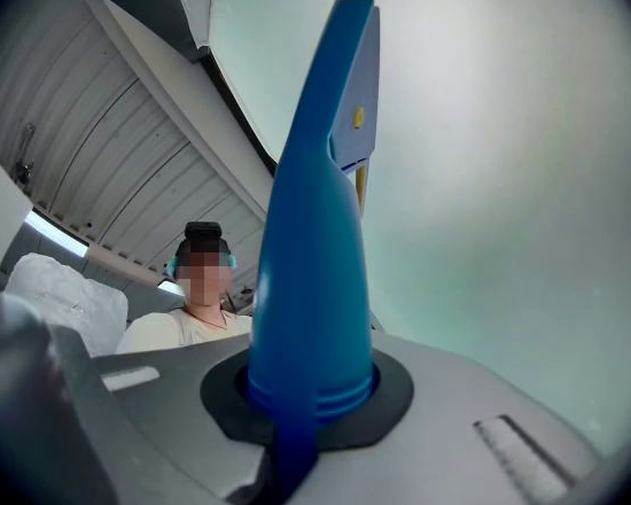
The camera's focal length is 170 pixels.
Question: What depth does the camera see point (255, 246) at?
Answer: The distance from the camera to point (255, 246) is 268.2 cm.

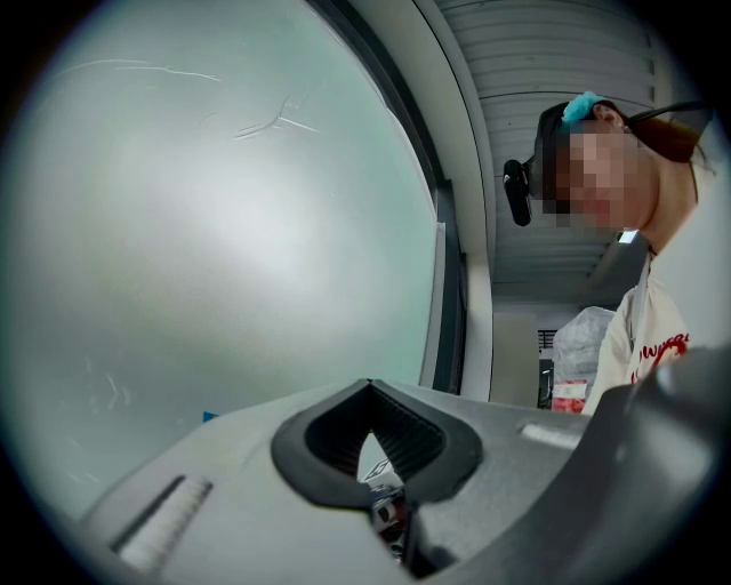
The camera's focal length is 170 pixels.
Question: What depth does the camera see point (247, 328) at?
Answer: The distance from the camera to point (247, 328) is 16.2 cm.

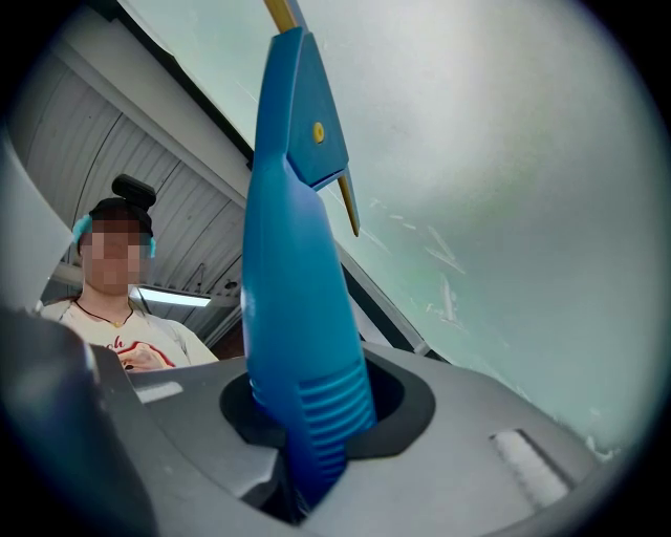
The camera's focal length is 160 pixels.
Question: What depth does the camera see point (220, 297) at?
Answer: The distance from the camera to point (220, 297) is 265.0 cm.

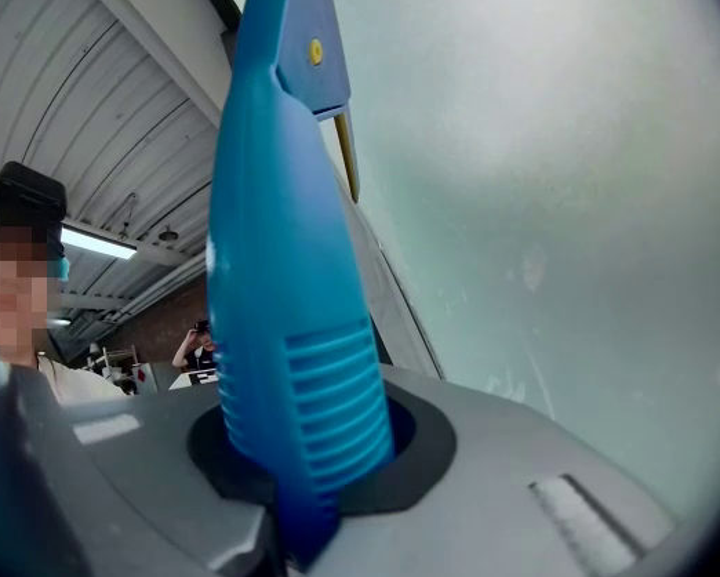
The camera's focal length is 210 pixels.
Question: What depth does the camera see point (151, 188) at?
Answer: The distance from the camera to point (151, 188) is 117.9 cm.

